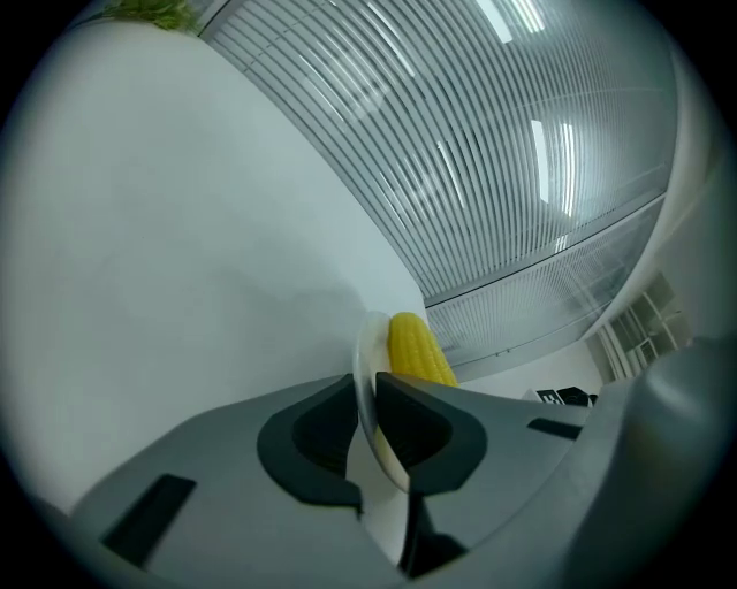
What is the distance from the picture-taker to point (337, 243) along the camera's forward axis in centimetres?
23.9

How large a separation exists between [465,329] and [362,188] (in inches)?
34.45

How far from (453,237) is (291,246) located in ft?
1.612

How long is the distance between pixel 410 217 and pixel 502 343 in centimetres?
122.3

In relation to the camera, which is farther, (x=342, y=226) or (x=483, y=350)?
(x=483, y=350)

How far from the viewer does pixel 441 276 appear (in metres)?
0.630

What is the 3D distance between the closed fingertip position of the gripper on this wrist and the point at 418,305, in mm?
424

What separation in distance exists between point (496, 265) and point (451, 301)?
0.236 m

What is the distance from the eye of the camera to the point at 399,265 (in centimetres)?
50.8

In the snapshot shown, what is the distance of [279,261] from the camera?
0.462ft

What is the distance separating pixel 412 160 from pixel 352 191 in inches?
6.21

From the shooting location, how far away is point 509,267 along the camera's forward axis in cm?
58.4

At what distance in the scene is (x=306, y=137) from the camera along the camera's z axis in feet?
0.928

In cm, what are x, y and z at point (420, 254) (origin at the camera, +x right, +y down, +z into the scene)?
(16.6, -12.4, 54.7)

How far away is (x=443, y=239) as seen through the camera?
505 mm

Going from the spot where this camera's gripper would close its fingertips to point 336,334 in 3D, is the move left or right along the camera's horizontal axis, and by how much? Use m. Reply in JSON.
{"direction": "left", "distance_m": 0.042}

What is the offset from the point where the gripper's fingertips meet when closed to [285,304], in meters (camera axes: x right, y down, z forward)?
(-0.077, -0.044, 0.022)

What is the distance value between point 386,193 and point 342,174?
0.115 m

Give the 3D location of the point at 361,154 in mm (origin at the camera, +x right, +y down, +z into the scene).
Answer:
(-19, -303, 322)

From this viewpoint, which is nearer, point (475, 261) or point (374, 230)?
point (374, 230)

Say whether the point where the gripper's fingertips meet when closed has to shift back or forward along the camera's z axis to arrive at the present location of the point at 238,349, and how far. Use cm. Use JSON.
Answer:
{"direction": "back", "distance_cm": 2.1}

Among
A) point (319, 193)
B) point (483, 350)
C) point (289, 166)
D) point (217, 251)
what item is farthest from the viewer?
point (483, 350)

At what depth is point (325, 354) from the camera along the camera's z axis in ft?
0.488

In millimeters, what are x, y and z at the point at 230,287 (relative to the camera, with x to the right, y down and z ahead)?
(-92, -4, 97)

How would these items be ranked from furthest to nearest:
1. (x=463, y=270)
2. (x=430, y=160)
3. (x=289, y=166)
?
(x=463, y=270) > (x=430, y=160) > (x=289, y=166)

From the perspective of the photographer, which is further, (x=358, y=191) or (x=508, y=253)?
(x=508, y=253)

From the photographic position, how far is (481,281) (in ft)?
2.096
